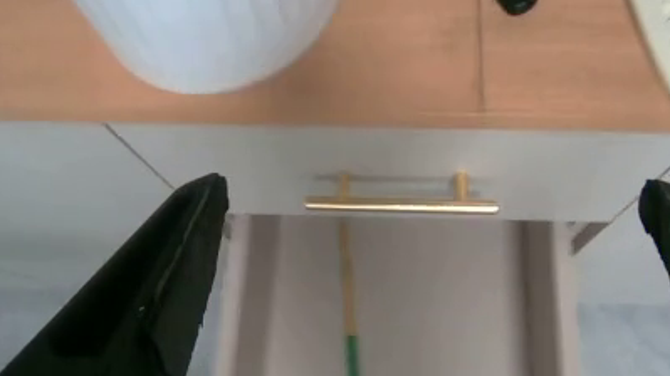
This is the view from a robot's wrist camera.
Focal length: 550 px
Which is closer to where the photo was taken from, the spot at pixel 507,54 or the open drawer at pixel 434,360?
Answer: spot at pixel 507,54
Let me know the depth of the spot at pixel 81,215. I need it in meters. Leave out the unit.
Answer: 0.527
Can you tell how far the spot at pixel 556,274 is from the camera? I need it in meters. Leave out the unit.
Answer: 0.550
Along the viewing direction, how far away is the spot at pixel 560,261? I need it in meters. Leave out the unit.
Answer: 0.551
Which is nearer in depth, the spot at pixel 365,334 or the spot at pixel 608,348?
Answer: spot at pixel 365,334
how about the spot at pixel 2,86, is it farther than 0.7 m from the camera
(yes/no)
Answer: No
